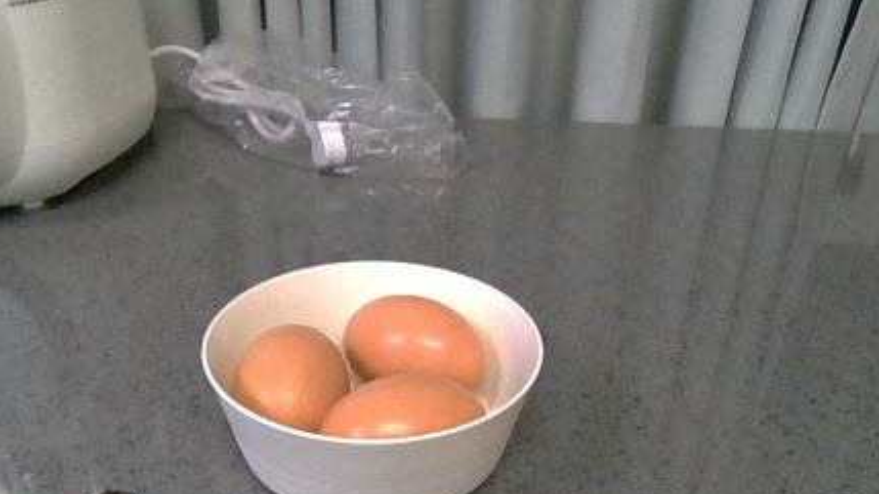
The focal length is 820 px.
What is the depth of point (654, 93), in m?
0.69
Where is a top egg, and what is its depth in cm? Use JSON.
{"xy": [398, 335], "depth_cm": 30.4}
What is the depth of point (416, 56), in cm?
67.2
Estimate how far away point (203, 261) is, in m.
0.45
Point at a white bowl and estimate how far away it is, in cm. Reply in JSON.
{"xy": [371, 480], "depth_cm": 24.9}
